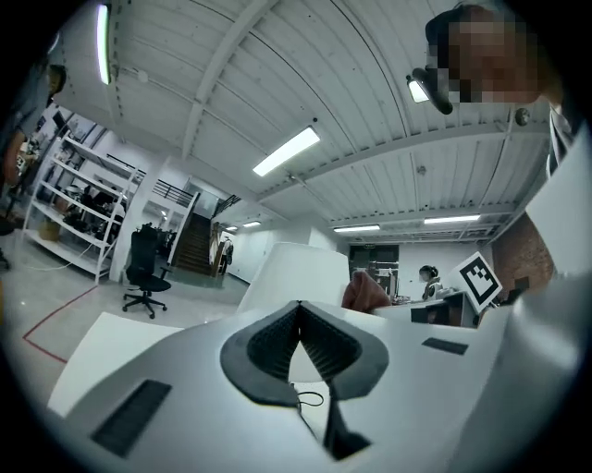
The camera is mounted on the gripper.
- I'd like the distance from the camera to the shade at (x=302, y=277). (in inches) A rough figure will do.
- about 7in
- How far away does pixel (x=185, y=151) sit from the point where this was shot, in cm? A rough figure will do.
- about 203cm
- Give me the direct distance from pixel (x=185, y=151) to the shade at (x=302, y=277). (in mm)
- about 3288mm
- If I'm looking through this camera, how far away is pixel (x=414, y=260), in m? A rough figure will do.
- about 3.40m
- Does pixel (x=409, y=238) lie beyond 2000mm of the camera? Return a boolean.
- true
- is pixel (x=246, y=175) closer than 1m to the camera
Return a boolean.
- false
